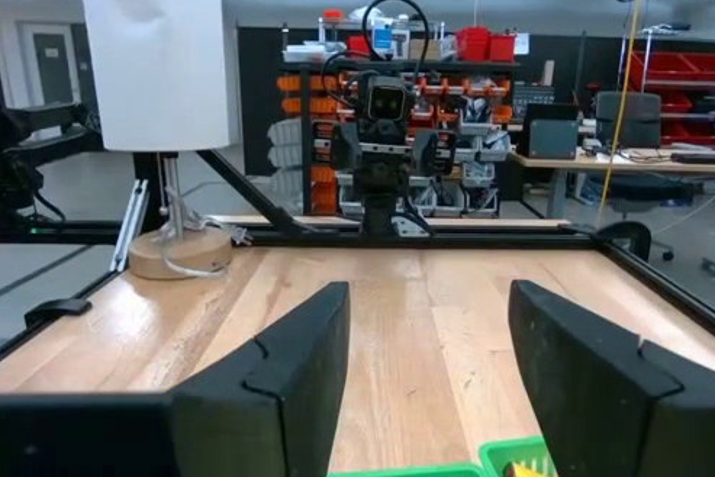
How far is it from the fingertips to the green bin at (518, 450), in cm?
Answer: 20.3
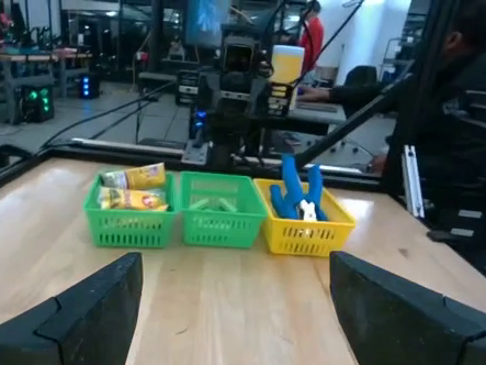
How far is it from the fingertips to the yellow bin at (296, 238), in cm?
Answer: 36.5
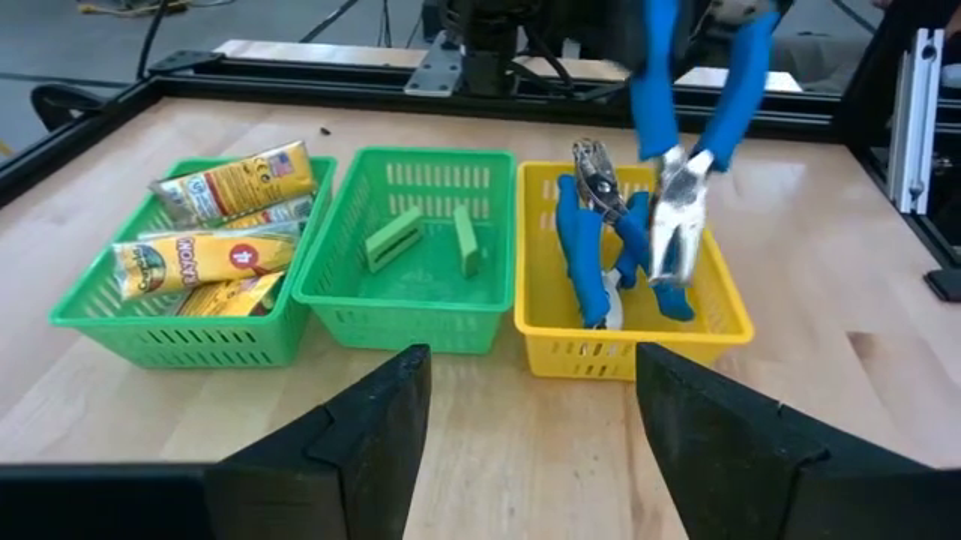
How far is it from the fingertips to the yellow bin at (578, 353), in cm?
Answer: 14.7
